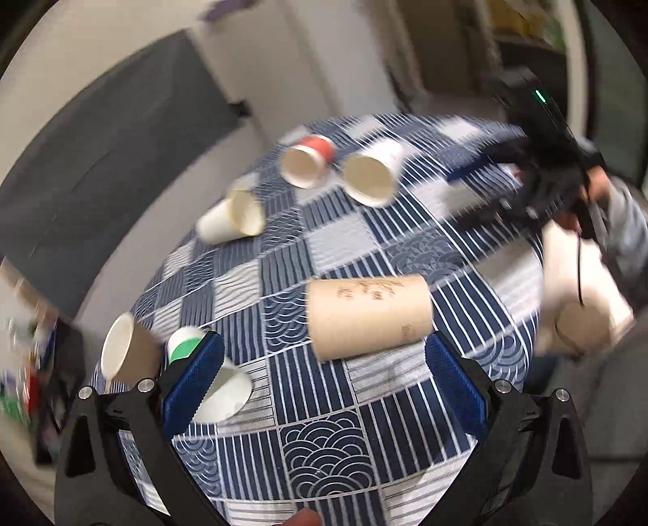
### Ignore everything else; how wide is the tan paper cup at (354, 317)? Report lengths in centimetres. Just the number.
5.9

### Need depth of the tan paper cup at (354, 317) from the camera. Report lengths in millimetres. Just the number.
179

